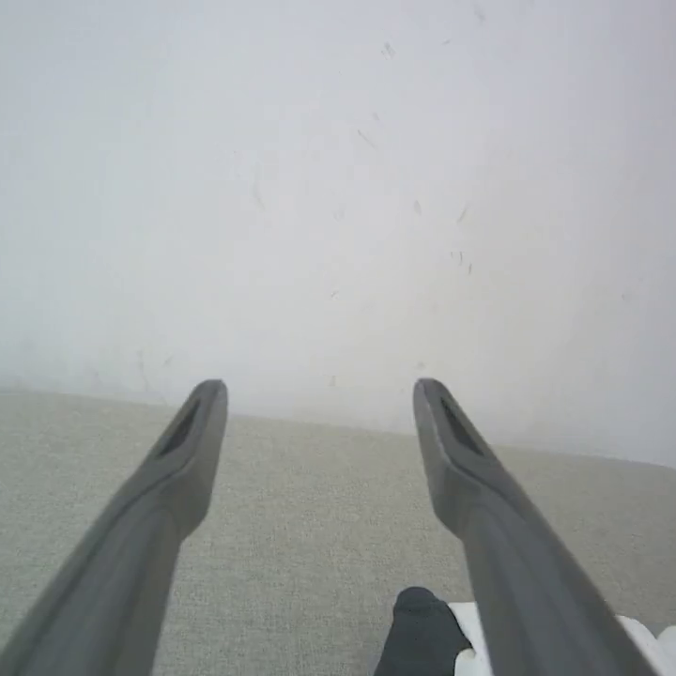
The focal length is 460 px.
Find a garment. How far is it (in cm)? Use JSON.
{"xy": [424, 641], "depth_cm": 23.8}
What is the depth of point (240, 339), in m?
0.623
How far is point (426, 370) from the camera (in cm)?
67.9
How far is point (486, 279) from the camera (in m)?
0.641
